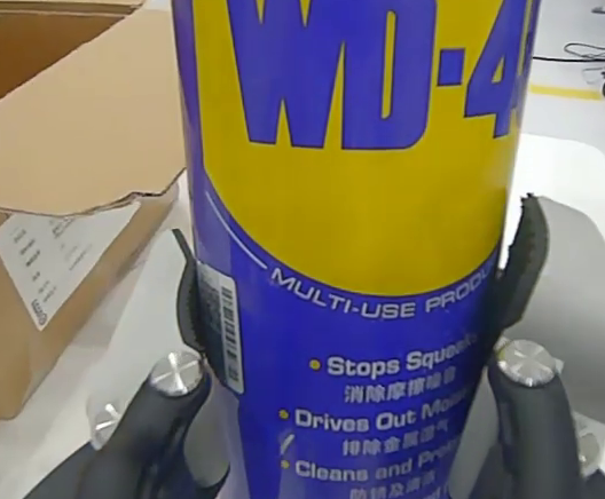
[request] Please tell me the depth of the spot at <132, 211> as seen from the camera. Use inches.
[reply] Around 16.0 inches.
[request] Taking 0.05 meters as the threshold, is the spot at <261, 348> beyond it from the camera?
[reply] Yes
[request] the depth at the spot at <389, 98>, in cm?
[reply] It's roughly 7.4 centimeters from the lens.
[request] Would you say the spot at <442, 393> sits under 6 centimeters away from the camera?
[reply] No
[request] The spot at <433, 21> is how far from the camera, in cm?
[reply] Estimated at 7.0 centimeters.
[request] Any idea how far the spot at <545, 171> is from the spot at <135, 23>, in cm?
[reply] Roughly 36.3 centimeters.
